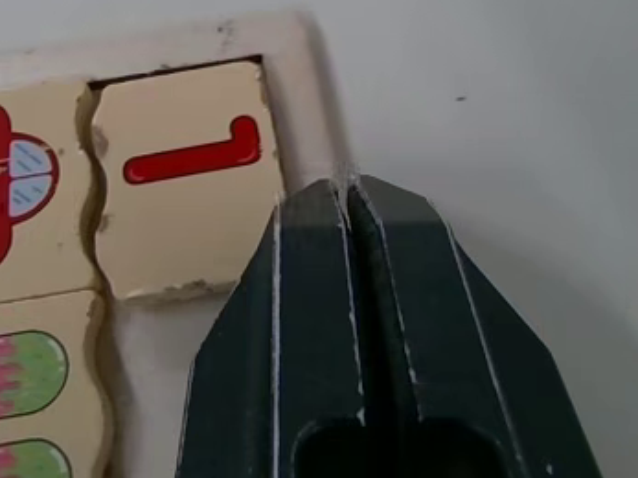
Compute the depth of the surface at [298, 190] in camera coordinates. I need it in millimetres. 106 mm
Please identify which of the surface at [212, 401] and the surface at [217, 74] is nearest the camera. the surface at [212, 401]
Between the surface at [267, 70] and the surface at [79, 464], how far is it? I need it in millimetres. 63 mm
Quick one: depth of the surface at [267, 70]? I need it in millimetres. 113 mm
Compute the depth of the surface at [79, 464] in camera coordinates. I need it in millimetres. 91 mm
